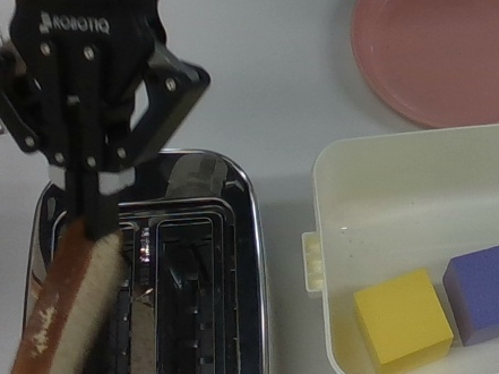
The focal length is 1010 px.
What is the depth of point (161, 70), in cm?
49.9
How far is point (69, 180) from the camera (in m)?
0.522
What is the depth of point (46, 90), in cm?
50.9
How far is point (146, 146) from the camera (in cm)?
51.8
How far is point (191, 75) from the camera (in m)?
0.499
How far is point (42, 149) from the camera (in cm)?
53.0
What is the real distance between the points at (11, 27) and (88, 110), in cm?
6.3
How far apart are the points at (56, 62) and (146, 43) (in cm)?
5.0
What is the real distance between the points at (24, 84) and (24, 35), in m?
0.032
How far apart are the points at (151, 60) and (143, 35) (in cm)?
1.4
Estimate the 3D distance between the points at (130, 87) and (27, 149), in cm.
6.8
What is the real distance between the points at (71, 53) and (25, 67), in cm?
4.1
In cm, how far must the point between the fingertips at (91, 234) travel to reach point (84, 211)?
2.0
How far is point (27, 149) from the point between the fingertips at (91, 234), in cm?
5.6
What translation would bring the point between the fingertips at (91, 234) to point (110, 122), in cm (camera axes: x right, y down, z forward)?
1.6, -5.9, -2.3
